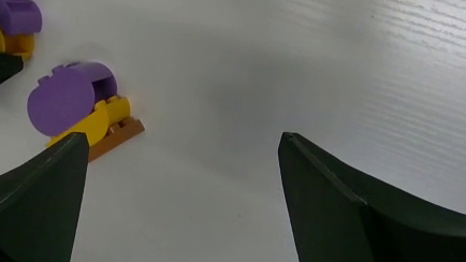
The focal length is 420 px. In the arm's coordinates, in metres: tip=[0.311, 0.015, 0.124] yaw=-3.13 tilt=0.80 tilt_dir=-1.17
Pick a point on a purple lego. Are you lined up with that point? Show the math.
Purple lego: at (14, 12)
Spot straight below the gripper: (261, 87)
Offset right in the image ≈ -0.175 m
Offset up in the image ≈ 0.051 m
Image right, in the arm's axes = (cos(yaw), sin(yaw)) = (cos(-3.13), sin(-3.13)) = (-1.000, -0.012)
Image up, in the arm's axes = (-sin(yaw), cos(yaw)) = (0.012, -1.000)
Move = offset right · image right + offset up · image up = -0.175 · (-1.000, -0.012) + 0.051 · (0.012, -1.000) = (0.176, -0.049) m
Target = tip + move = (0.311, 0.015) + (0.176, -0.049) = (0.487, -0.034) m
Distance to move = √(0.176² + (-0.049)²) = 0.183 m
Lined up (within 0.02 m)? 0.183 ≥ 0.02, so no
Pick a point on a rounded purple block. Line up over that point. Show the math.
Rounded purple block: at (64, 97)
Spot straight below the gripper: (261, 87)
Offset right in the image ≈ -0.132 m
Offset up in the image ≈ -0.008 m
Image right, in the arm's axes = (cos(yaw), sin(yaw)) = (cos(-3.13), sin(-3.13)) = (-1.000, -0.012)
Image up, in the arm's axes = (-sin(yaw), cos(yaw)) = (0.012, -1.000)
Move = offset right · image right + offset up · image up = -0.132 · (-1.000, -0.012) + (-0.008) · (0.012, -1.000) = (0.132, 0.010) m
Target = tip + move = (0.311, 0.015) + (0.132, 0.010) = (0.443, 0.025) m
Distance to move = √(0.132² + 0.010²) = 0.132 m
Already lined up (within 0.02 m)? 0.132 ≥ 0.02, so no
